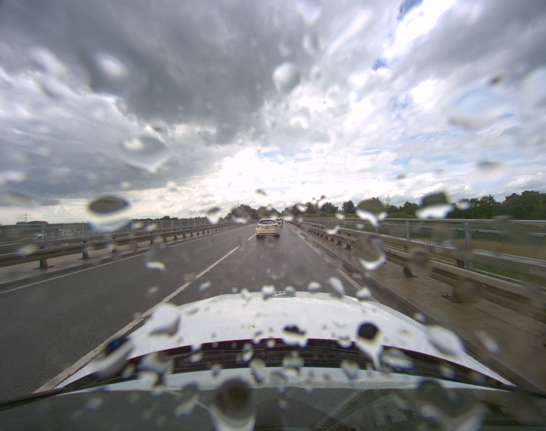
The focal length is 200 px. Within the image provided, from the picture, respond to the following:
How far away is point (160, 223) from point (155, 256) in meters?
11.4

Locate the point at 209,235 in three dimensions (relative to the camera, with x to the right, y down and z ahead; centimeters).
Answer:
(-603, 185, 1822)

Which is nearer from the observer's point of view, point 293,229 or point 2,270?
point 2,270

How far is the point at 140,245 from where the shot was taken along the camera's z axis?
11195 millimetres

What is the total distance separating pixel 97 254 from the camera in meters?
8.45

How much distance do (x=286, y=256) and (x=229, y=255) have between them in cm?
234

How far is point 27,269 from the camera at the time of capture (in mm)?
6049

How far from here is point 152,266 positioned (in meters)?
6.52

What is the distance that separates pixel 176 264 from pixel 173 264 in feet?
0.35

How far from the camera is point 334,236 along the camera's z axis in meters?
9.71

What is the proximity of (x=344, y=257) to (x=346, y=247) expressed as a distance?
1.81 meters

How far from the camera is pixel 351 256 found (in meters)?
7.14

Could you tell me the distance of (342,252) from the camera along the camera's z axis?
790cm

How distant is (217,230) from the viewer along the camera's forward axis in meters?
24.2

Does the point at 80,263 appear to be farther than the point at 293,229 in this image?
No

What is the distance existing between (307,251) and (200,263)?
4345 mm

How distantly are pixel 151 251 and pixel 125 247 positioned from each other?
2013mm

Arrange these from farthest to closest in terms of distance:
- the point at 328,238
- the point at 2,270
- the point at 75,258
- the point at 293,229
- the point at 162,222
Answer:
the point at 293,229 → the point at 162,222 → the point at 328,238 → the point at 75,258 → the point at 2,270

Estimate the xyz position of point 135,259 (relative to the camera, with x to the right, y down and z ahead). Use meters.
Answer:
(-5.31, 1.67, 7.67)

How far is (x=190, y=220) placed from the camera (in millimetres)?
24061

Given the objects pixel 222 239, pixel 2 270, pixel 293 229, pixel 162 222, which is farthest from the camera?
pixel 293 229

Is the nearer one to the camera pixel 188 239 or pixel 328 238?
pixel 328 238

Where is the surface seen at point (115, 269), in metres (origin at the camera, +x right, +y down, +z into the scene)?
(-4.86, 1.65, 6.17)
